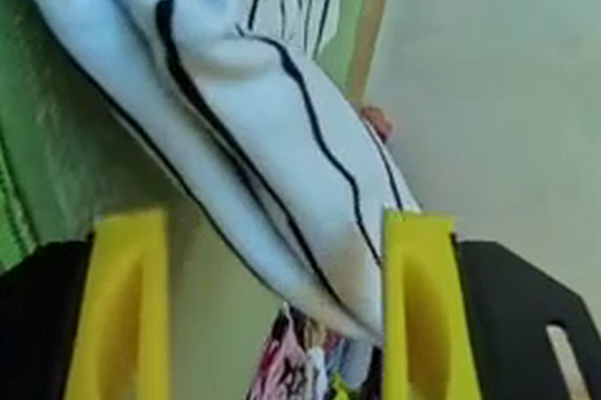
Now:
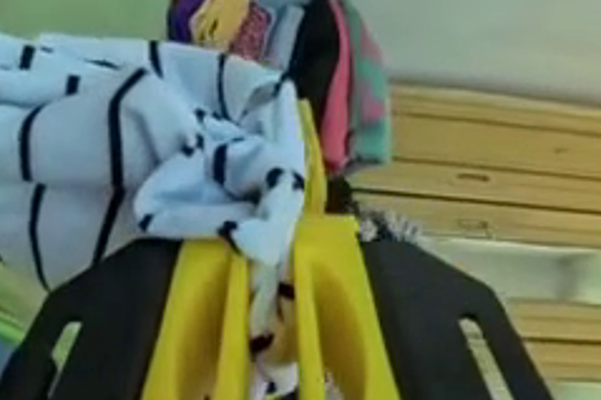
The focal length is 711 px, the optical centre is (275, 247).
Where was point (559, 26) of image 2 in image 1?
out of view
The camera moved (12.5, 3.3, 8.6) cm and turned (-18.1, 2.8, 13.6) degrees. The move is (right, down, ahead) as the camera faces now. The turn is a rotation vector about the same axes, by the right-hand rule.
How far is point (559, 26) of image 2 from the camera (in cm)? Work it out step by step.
Match in image 1: out of view, so can't triangulate
Estimated depth ≈ 189.5 cm
